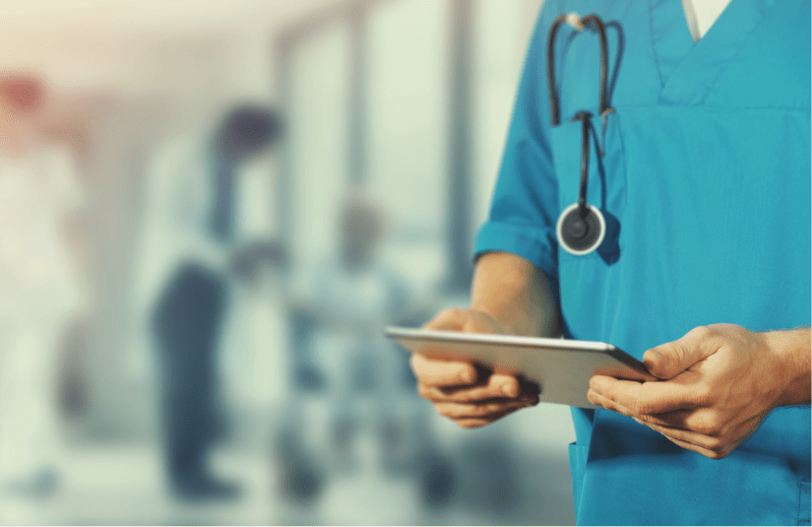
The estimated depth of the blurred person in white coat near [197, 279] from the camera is 3.14 meters.
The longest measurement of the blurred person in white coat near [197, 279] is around 1.65 meters.
